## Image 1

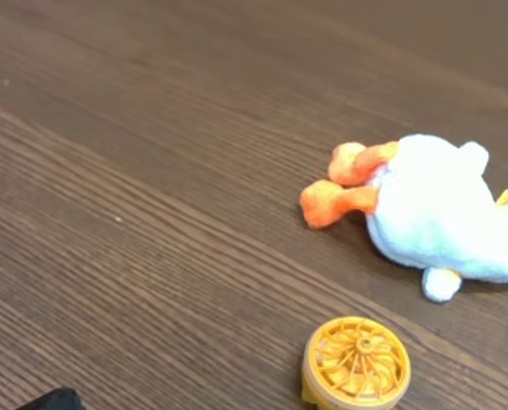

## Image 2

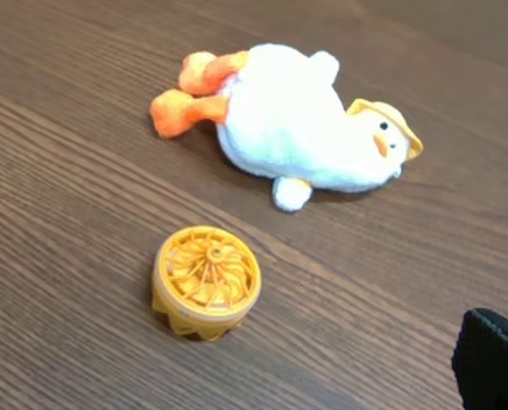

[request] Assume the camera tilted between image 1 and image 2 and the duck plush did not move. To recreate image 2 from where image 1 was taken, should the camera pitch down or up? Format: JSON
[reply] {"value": "down"}
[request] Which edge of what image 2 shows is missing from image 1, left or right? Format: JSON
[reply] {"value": "right"}
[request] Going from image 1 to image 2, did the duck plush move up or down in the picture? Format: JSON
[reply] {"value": "up"}
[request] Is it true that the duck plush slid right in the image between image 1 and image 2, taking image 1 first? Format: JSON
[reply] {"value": "no"}
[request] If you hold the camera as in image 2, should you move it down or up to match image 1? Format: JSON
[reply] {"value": "up"}
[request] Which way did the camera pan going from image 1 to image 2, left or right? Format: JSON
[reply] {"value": "right"}
